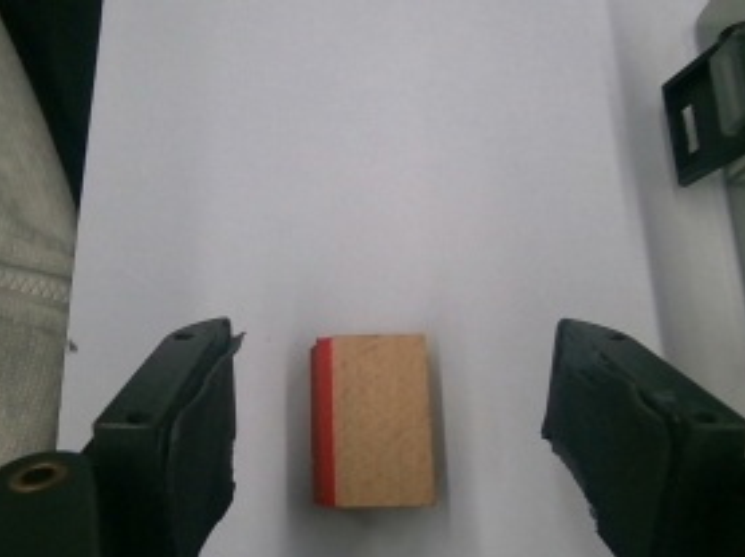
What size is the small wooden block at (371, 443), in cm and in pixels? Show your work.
Actual size ≈ 3.4 cm
Endpoints: (367, 335), (374, 504)
Apparent size = √((374 - 367)² + (504 - 335)²) = 169 px
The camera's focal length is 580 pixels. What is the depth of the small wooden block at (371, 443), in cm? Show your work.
Depth = focal length · actual size / apparent size = 580 · 3.4 / 169 = 11.7 cm
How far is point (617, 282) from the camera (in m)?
0.14
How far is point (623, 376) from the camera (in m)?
0.08
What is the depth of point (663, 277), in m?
0.14
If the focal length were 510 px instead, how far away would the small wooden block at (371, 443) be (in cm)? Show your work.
Depth = focal length · actual size / apparent size = 510 · 3.4 / 169 = 10.3 cm
